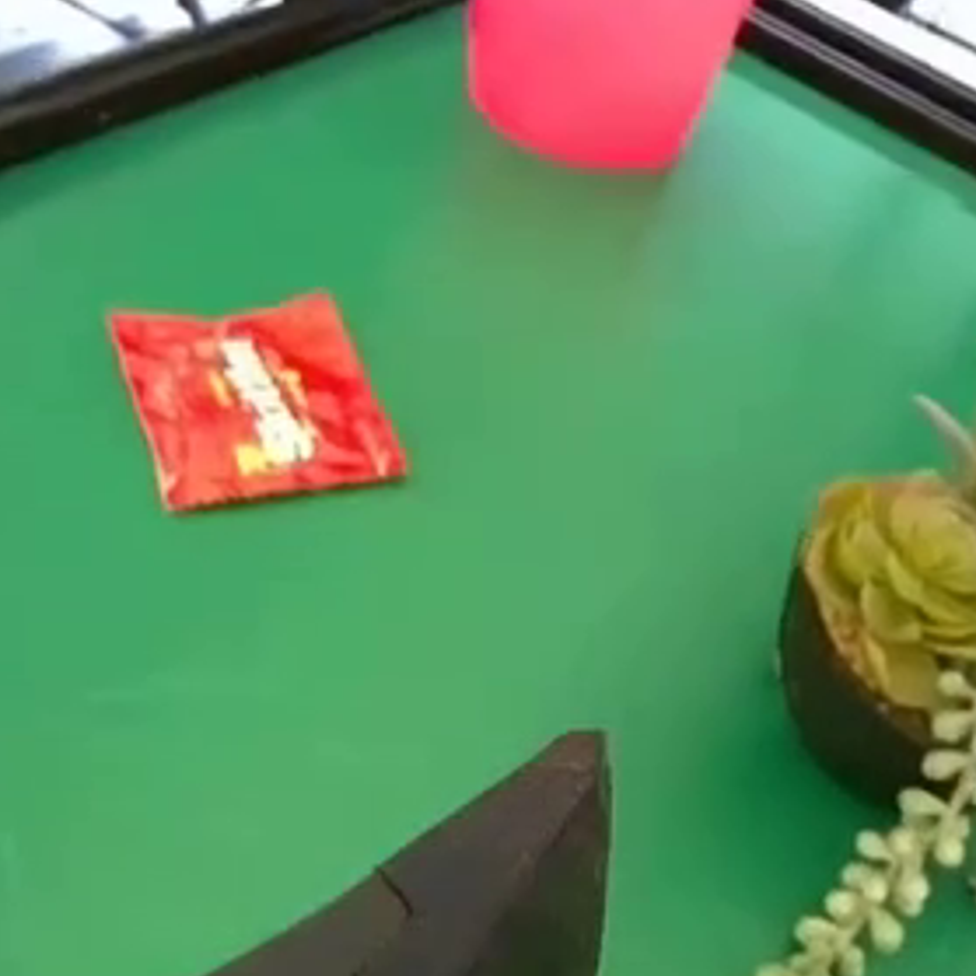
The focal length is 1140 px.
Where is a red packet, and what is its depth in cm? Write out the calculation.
Location: (267, 425)
Edges: (137, 415), (365, 381)
Span in pixels = sqrt((365 - 137)^2 + (415 - 381)^2) = 231 px
Actual span ≈ 7.3 cm
Depth = focal length * actual span / span in pixels = 1140 * 7.3 / 231 = 36.0 cm
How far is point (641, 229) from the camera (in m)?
0.509
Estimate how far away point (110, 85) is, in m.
0.440
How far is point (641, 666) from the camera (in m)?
0.348
